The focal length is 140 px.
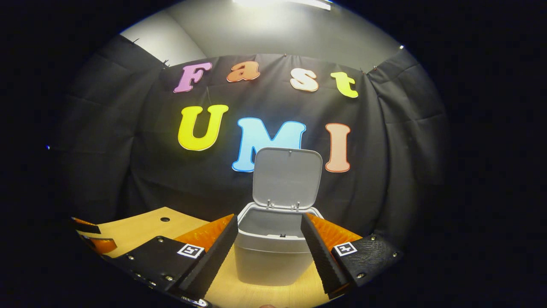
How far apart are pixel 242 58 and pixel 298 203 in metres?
1.080

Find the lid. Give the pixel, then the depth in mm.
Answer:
(287, 177), 404 mm

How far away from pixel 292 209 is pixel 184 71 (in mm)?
1139

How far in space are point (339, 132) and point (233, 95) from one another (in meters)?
0.657

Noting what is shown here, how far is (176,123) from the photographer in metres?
0.629

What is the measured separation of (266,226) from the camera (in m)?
0.404

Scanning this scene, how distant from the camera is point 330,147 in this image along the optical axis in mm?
686

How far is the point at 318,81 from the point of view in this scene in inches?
28.78

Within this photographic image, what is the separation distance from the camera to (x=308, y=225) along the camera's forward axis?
0.400 ft

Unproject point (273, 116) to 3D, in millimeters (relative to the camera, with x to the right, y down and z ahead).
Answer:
(12, -246, 691)

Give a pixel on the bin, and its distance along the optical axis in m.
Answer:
(273, 252), 0.206 m

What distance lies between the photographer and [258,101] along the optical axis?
2.294 ft

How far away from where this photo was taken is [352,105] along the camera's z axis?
721mm

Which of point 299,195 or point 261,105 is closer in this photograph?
point 299,195

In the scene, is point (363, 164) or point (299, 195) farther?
point (363, 164)

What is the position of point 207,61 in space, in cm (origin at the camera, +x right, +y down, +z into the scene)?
(-47.7, -80.6, 68.4)

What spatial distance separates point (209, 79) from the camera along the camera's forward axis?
691 millimetres

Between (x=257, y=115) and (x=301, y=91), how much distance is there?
0.319 m

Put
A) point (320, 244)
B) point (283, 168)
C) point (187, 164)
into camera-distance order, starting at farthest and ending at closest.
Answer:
point (187, 164) > point (283, 168) > point (320, 244)
